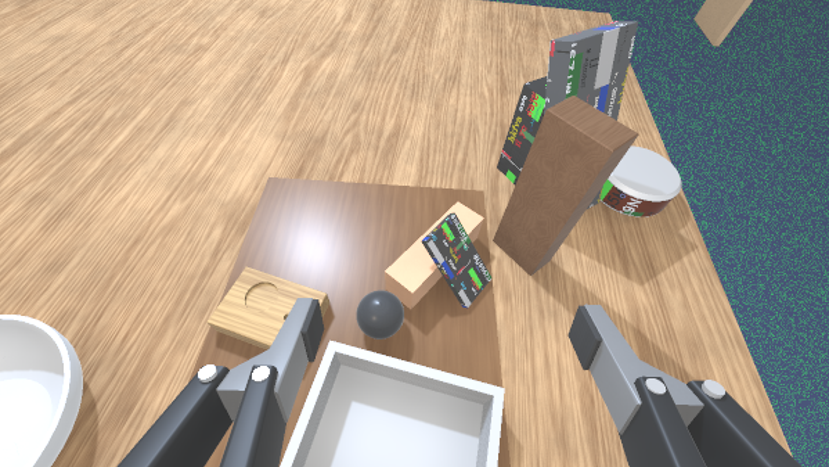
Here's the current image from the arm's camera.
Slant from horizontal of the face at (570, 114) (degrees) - 1 deg
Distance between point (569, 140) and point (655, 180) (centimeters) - 21.1 cm
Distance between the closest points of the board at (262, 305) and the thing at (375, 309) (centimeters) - 3.0 cm
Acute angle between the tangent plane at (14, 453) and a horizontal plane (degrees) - 0 deg
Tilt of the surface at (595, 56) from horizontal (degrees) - 69 deg
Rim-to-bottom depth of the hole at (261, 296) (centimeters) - 0.3 cm
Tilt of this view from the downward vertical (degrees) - 36 deg
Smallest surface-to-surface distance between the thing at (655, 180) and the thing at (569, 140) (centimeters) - 10.9 cm
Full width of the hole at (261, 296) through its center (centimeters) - 2.8 cm
